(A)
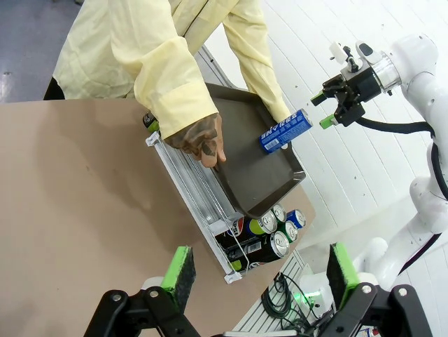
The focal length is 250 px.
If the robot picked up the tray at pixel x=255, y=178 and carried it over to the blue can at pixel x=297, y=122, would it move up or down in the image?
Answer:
up
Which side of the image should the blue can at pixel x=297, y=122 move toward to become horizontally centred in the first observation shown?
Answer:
left
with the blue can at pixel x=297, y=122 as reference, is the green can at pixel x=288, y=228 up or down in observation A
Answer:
down
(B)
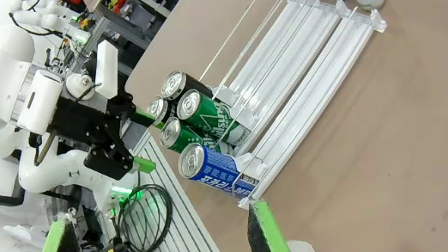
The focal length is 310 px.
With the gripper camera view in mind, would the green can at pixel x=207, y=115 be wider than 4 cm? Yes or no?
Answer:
yes
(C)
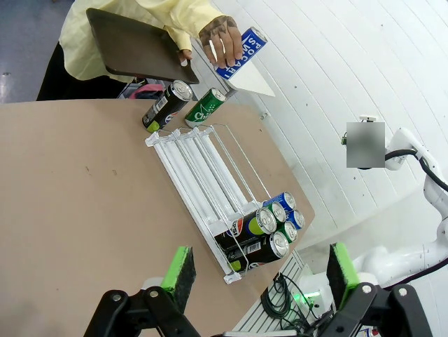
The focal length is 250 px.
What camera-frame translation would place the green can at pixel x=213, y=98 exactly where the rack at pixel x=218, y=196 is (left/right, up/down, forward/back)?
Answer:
right 1.3 cm; down 25.5 cm; forward 0.6 cm
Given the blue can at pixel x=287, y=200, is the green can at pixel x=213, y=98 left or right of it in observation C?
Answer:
left
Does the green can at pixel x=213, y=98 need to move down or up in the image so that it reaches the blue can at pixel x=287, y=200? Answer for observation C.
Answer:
down
